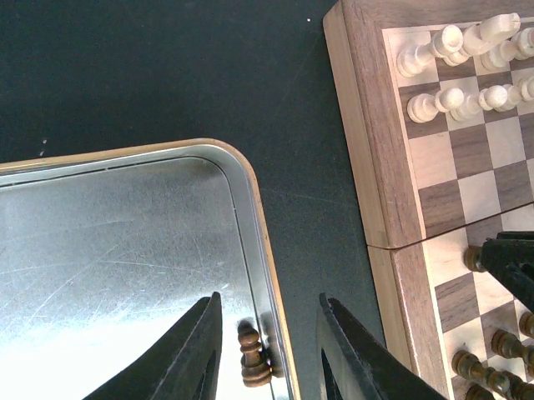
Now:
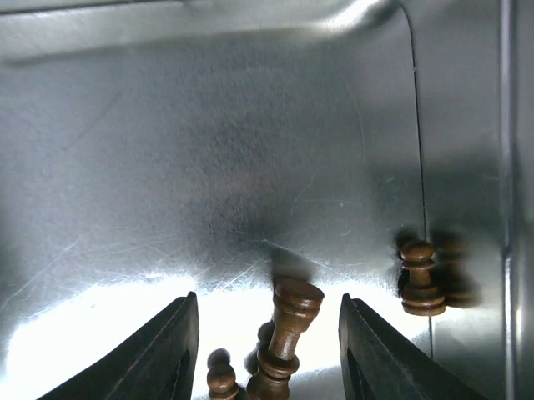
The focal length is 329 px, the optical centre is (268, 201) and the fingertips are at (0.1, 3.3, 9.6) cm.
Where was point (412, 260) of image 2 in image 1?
[244, 345]
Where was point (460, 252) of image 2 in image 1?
[273, 336]
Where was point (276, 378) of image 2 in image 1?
out of view
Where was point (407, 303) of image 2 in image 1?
[244, 379]
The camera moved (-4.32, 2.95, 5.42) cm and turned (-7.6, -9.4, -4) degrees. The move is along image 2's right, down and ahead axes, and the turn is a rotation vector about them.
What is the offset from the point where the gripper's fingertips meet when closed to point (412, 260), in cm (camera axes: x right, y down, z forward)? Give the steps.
In image 1: (244, 345)
Lens distortion: small
Without the rotation = (244, 345) rotated by (7.6, 9.4, 4) degrees = (290, 295)
Shift in x = 290 - 412 = -122 px
Pixels from centre = 290 - 268 = 22 px
Depth = (focal length * move right - pixels from centre * move ahead) / shift = (329 * (-4.32) - 22 * 5.42) / (-122) = (-1421.28 - 119.24) / (-122) = -1540.52 / (-122) = 12.6 cm
Right of the camera = (x - centre x) * depth / focal length = (412 - 268) * 12.6 / 329 = 5.5 cm
Down from the camera = (y - centre y) * depth / focal length = (260 - 201) * 12.6 / 329 = 2.3 cm
From the fingertips = (right, down, depth) - fingertips = (5.5, 2.3, 12.6) - (0.1, 3.3, 9.6) = (5.4, -1.0, 3.0) cm
Between the fingers? no
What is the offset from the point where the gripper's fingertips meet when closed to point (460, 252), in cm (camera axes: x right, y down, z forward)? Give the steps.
In image 1: (273, 336)
Lens distortion: small
Without the rotation = (273, 336) rotated by (7.6, 9.4, 4) degrees = (318, 291)
Shift in x = 318 - 460 = -142 px
Pixels from centre = 318 - 268 = 50 px
Depth = (focal length * move right - pixels from centre * move ahead) / shift = (329 * (-4.32) - 50 * 5.42) / (-142) = (-1421.28 - 271) / (-142) = -1692.28 / (-142) = 11.9 cm
Right of the camera = (x - centre x) * depth / focal length = (460 - 268) * 11.9 / 329 = 6.9 cm
Down from the camera = (y - centre y) * depth / focal length = (252 - 201) * 11.9 / 329 = 1.8 cm
From the fingertips = (right, down, depth) - fingertips = (6.9, 1.8, 11.9) - (0.1, 3.3, 9.6) = (6.8, -1.5, 2.3) cm
Between the fingers? no
